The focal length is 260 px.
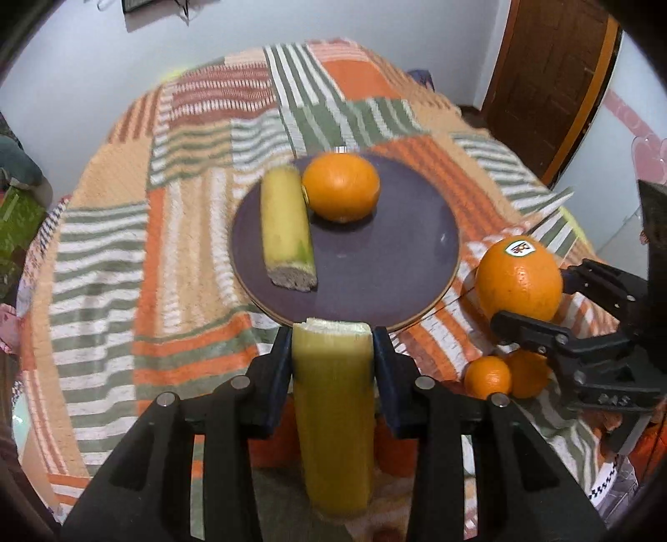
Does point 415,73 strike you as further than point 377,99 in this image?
Yes

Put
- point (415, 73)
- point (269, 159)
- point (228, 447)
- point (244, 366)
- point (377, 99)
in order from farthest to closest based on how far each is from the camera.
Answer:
point (415, 73), point (377, 99), point (269, 159), point (244, 366), point (228, 447)

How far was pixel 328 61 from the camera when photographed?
0.40 m

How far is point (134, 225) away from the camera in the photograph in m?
0.22

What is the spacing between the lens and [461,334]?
163mm

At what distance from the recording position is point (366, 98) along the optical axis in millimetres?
349

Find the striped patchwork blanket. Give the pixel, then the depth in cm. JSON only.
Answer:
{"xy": [138, 259], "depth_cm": 20.8}

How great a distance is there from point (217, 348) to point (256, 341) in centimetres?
3.7

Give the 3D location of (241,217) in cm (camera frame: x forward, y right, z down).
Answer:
(20.7, -7.9, -4.4)

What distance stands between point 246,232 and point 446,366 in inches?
7.17

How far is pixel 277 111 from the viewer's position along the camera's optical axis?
317 millimetres

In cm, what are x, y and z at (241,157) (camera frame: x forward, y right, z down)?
(28.3, -11.5, -13.8)

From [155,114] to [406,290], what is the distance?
429mm

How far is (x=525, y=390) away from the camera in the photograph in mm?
121

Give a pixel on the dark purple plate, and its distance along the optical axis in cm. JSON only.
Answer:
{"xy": [417, 250], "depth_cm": 20.4}

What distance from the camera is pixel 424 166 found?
0.871 ft

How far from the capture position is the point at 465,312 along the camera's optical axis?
0.569ft

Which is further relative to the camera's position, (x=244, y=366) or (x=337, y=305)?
(x=337, y=305)

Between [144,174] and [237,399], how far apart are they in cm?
32.4
